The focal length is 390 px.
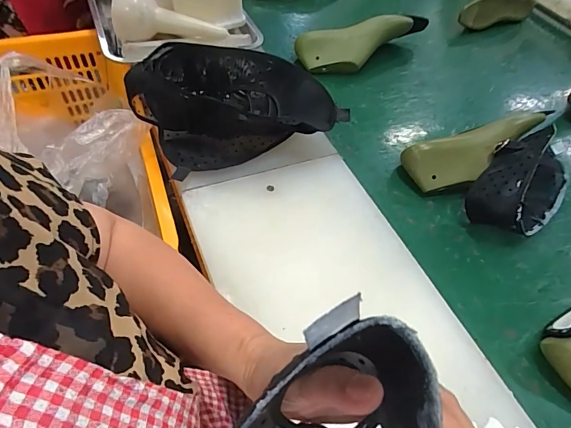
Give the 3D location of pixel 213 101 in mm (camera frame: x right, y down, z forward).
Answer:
(-97, -152, 519)

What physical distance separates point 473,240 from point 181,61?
526 mm

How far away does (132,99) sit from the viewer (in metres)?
0.56

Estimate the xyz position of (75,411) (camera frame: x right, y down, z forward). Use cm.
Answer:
(-10.5, 9.9, 19.2)

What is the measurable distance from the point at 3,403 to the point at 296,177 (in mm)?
440

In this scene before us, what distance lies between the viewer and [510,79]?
0.91 meters

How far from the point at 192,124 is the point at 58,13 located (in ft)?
2.12

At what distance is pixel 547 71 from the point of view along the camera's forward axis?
93.9 cm

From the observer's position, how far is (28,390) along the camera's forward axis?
180 millimetres

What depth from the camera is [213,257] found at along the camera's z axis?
0.48 metres

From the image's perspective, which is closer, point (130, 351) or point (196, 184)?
point (130, 351)

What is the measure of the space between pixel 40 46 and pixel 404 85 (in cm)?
78.7

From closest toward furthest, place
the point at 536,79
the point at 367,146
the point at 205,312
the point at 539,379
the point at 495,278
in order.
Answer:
the point at 205,312 < the point at 539,379 < the point at 495,278 < the point at 367,146 < the point at 536,79

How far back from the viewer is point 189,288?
1.031 feet

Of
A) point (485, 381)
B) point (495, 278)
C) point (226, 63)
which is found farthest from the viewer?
point (226, 63)

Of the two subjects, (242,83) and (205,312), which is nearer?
(205,312)

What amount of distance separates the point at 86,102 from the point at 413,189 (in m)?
0.79

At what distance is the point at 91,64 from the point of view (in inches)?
34.24

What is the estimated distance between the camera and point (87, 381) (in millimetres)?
202

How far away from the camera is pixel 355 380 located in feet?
0.60

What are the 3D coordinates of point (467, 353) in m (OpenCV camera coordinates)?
(0.200, 0.153, 0.426)

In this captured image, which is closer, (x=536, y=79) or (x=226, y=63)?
(x=226, y=63)

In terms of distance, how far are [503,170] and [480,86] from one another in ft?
1.19
